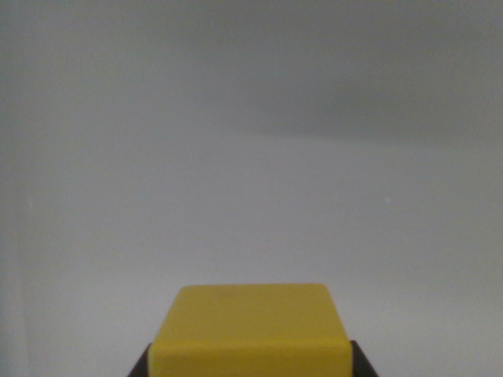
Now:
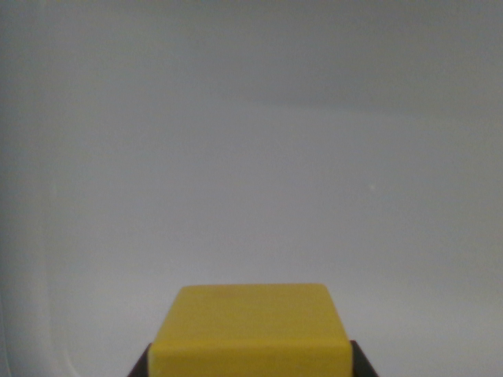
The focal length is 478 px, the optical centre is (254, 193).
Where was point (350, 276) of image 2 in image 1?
[361, 299]
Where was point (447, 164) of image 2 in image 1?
[471, 175]
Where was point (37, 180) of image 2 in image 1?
[10, 192]
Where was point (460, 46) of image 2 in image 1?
[486, 42]
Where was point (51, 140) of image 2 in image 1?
[25, 147]
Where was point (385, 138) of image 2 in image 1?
[401, 145]
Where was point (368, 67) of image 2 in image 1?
[383, 65]
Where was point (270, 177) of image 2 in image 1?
[272, 188]
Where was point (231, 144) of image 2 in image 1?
[228, 151]
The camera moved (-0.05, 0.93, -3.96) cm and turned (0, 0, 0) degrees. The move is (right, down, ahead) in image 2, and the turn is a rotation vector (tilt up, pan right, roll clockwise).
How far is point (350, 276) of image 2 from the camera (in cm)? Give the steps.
Match in image 1: (361, 299)
Lens distortion: small
With the camera's turn undone = (361, 299) rotated by (0, 0, 0) degrees = (361, 299)
Disparity in y = 299 − 276 = 23 px
Pixels from centre = 299 − 193 = 106 px
Depth = (focal length × move down − pixels from centre × move ahead) ÷ disparity = (478 × 0.93 − 106 × (-3.96)) ÷ 23 = (444.54 − (-419.76)) ÷ 23 = 864.3 ÷ 23 = 37.6 cm
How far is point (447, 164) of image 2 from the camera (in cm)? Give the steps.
Match in image 1: (471, 175)
Lens distortion: small
With the camera's turn undone = (471, 175) rotated by (0, 0, 0) degrees = (471, 175)
Disparity in x = 471 − 447 = 24 px
Pixels from centre = 471 − 254 = 217 px
Depth = (focal length × move right − pixels from centre × move ahead) ÷ disparity = (478 × (-0.05) − 217 × (-3.96)) ÷ 24 = (-23.9 − (-859.32)) ÷ 24 = 835.42 ÷ 24 = 34.8 cm
